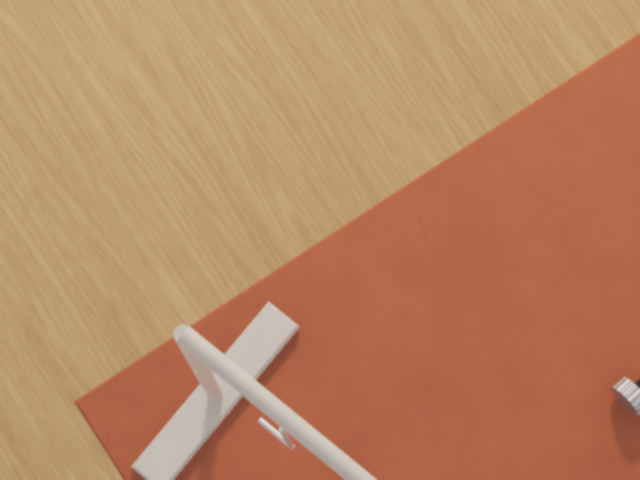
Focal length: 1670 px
Check which of point column 140, row 402 and point column 12, row 15 is farther from the camera.
Options: point column 140, row 402 | point column 12, row 15
point column 12, row 15
Check which of point column 331, row 447 and point column 361, row 391 is farther from the camera.
Options: point column 331, row 447 | point column 361, row 391
point column 361, row 391
How far away does point column 162, row 457 sit from the point where this was shot?
Options: 0.77 meters | 1.24 meters
1.24 meters
